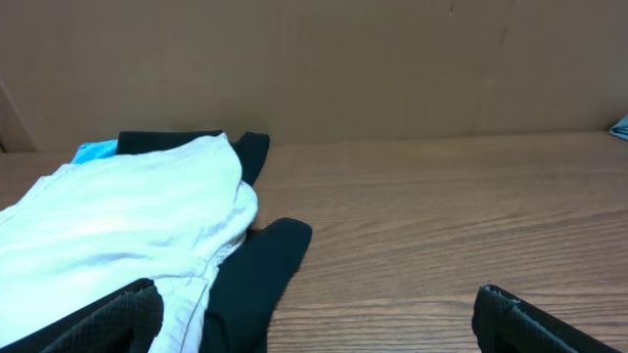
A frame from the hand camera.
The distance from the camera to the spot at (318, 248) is 0.36 meters.
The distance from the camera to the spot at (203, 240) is 0.32 meters.
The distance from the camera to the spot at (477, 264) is 0.34 meters.
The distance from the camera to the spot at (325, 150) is 0.58 meters.
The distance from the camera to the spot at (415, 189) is 0.46 meters.
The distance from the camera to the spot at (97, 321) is 0.07 meters.
